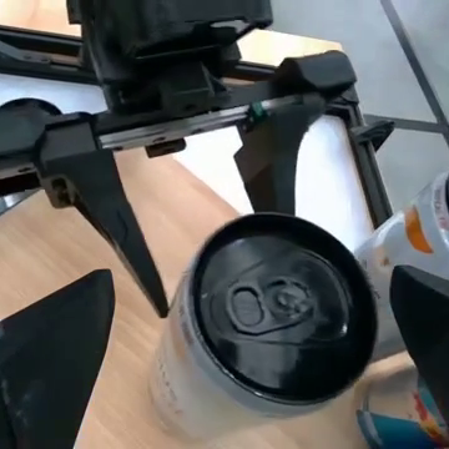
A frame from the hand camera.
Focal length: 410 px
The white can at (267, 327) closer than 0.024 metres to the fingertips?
yes
